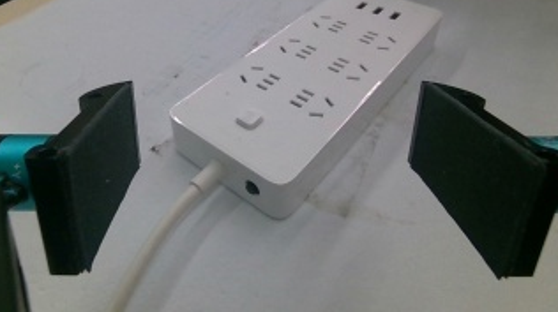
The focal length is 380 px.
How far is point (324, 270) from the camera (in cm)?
17.8
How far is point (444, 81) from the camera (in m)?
0.279
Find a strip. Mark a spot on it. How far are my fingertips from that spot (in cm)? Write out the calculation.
Where the fingertips would meet: pixel (273, 125), depth ≈ 11.4 cm
Strip: pixel (313, 90), depth ≈ 23.2 cm
Forward = object depth − fingertip depth = 23.2 − 11.4 = 11.8 cm
Right of the fingertips ≈ 3.4 cm
Down from the fingertips ≈ -1.3 cm
Distance = √(forward² + right² + down²) = √(11.8² + 3.4² + (-1.3)²) = 12.3 cm
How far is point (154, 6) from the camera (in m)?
0.392
